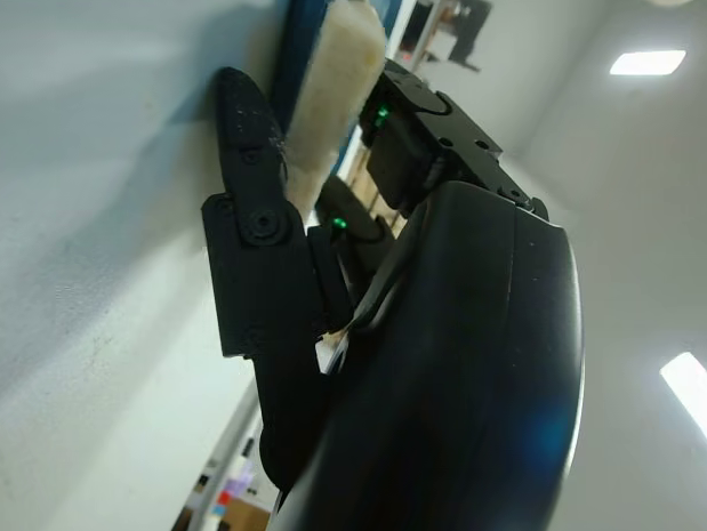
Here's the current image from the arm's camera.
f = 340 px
[request] how much farther is the spot at (203,507) compared to the spot at (284,373)
[centimetres] Use a full sentence.
[reply] The additional distance from the camera to the spot at (203,507), beyond the spot at (284,373), is 108 cm.
[request] Estimate depth: the spot at (570,65). [centimetres] Use a full sentence.
[reply] From the viewpoint of this photo, the spot at (570,65) is 357 cm away.
[request] The spot at (537,109) is how far from the camera? [centimetres] Use a full sentence.
[reply] As far as I can tell, the spot at (537,109) is 375 cm from the camera.
[request] what is distance of the spot at (559,57) to the camera
[centimetres] Use a full sentence.
[reply] Measured from the camera, the spot at (559,57) is 354 cm away.
[request] Please report the distance between the lens and the spot at (569,45). [centimetres] Use a full sentence.
[reply] Along the camera's viewing axis, the spot at (569,45) is 348 cm out.
[request] What distance is the spot at (491,97) from the camera at? [centimetres] Use a full sentence.
[reply] The estimated depth of the spot at (491,97) from the camera is 365 cm.
